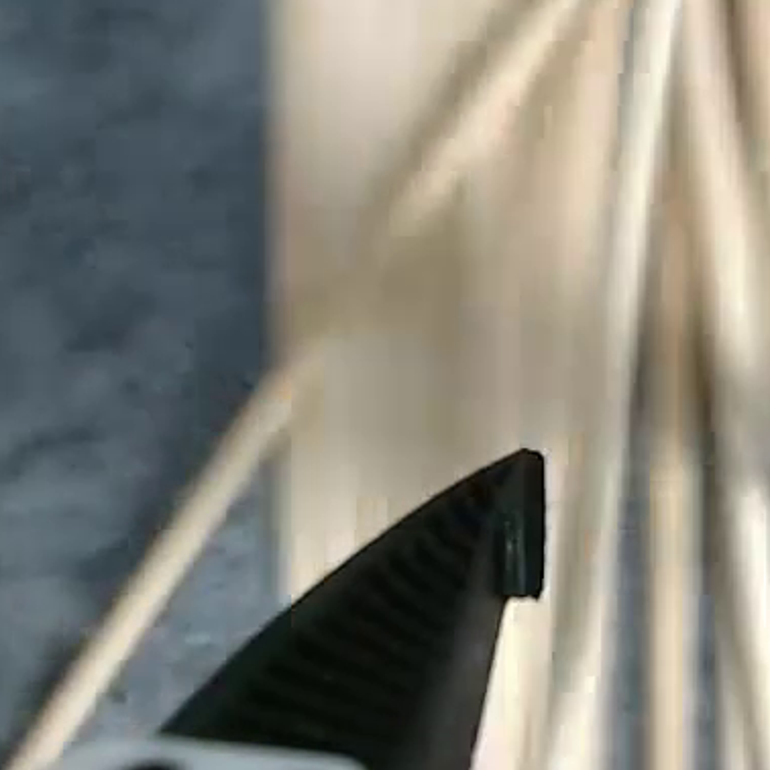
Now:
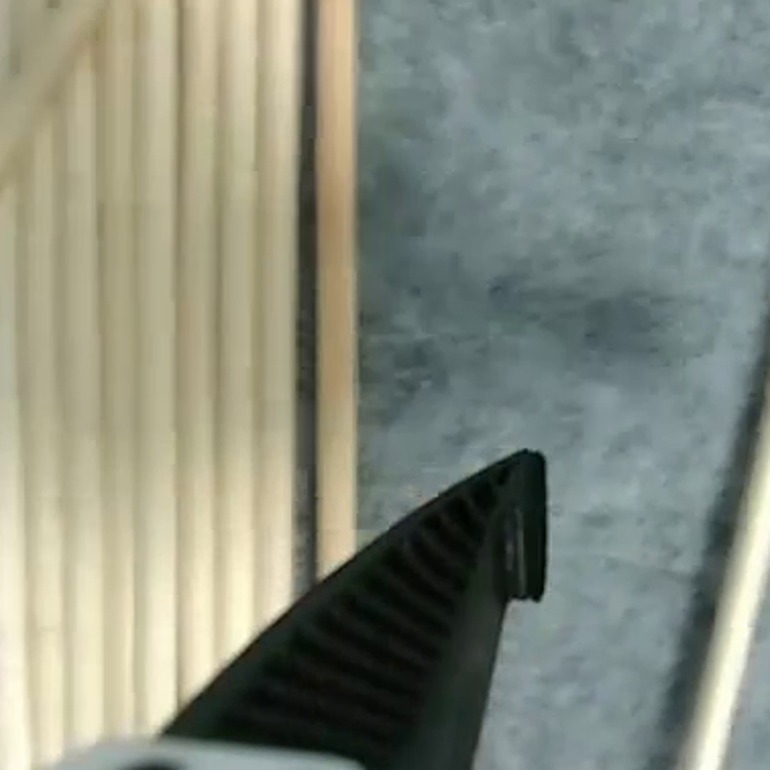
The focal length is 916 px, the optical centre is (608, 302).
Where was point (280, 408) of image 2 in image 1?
[602, 402]
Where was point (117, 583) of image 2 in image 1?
hidden
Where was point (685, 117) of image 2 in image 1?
out of view
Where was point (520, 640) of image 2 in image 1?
out of view
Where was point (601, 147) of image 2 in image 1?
out of view
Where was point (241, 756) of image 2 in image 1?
on the gripper
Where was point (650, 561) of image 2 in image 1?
out of view
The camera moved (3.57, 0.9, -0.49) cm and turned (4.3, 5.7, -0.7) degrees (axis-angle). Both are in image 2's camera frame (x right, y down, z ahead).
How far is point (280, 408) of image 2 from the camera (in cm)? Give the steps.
In image 1: (602, 402)
Lens distortion: small
With the camera's turn undone = (602, 402) rotated by (-4.3, -5.7, 0.7) degrees = (508, 472)
Shift in x = 508 - 280 = 228 px
Pixels from centre = 508 - 608 = -100 px
Depth = (focal length · move right - pixels from centre · move ahead) / shift = (916 · 3.57 - (-100) · (-0.49)) / 228 = (3270.12 - 49) / 228 = 3221.12 / 228 = 14.1 cm
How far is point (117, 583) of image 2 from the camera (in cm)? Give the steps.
In image 1: hidden, so can't triangulate
Depth ≈ 13.6 cm
